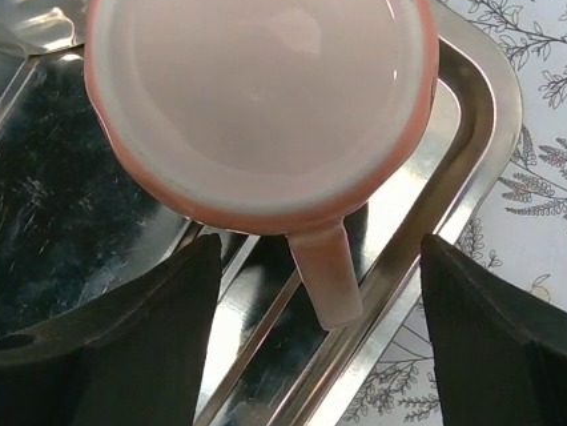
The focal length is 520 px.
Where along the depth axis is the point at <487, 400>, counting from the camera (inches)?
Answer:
Depth: 3.3 inches.
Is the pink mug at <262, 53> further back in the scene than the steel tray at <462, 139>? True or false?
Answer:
False.
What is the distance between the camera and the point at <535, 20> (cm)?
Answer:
About 19.6 centimeters.
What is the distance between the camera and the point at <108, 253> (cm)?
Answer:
Its depth is about 20.9 centimeters.
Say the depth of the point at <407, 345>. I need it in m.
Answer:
Roughly 0.213 meters.
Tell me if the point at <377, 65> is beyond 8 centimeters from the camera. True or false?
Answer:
True.
